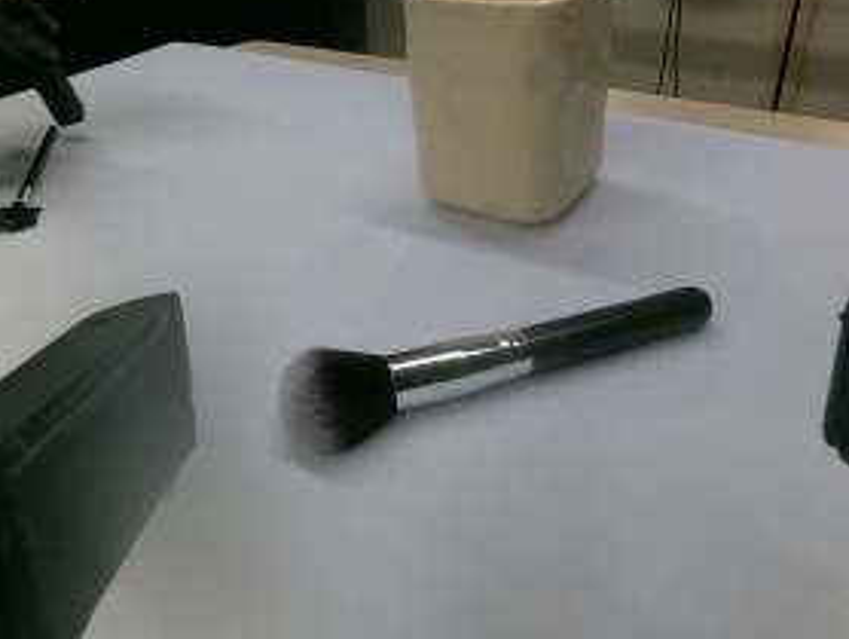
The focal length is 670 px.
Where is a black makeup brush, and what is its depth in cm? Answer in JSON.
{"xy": [346, 386], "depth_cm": 21.5}
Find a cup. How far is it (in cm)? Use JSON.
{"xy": [505, 19], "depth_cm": 27.5}
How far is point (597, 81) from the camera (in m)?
0.324
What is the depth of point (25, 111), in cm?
53.4
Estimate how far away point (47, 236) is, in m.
0.359
